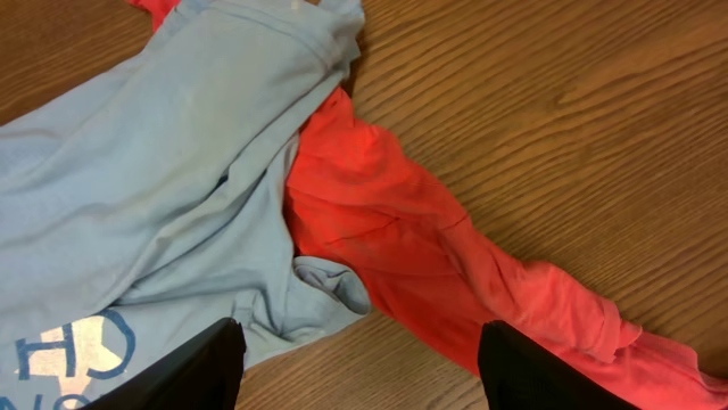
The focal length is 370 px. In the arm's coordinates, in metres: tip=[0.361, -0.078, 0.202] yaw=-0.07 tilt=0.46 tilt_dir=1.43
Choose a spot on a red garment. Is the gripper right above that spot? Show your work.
Red garment: at (378, 218)
Spot straight below the gripper: (352, 255)
Error right in the image ~ 0.019 m
Error up in the image ~ 0.028 m
Image right, in the arm's axes = (cos(yaw), sin(yaw)) = (cos(-0.07), sin(-0.07)) = (0.998, -0.070)
Image up, in the arm's axes = (-sin(yaw), cos(yaw)) = (0.070, 0.998)
Move = error right * image right + error up * image up = 0.019 * (0.998, -0.070) + 0.028 * (0.070, 0.998) = (0.021, 0.027) m
New position = tip + move = (0.361, -0.078) + (0.021, 0.027) = (0.382, -0.051) m
Length of the move = sqrt(0.021**2 + 0.027**2) = 0.034 m
Lined up (within 0.02 m)? 0.034 >= 0.02, so no
